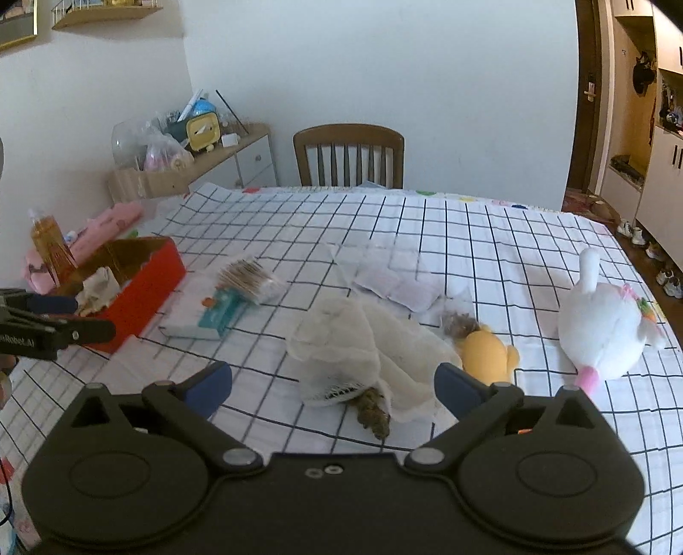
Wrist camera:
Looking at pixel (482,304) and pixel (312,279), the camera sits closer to pixel (482,304).
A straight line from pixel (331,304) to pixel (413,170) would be 1029 millimeters long.
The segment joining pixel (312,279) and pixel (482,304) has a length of 214 millimeters.
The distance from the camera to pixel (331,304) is 364 millimeters.
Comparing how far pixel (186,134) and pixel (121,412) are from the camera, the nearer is pixel (121,412).
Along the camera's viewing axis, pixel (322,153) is 1197 millimeters out.
